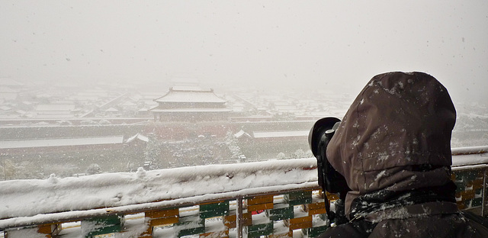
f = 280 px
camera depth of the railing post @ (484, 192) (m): 1.42
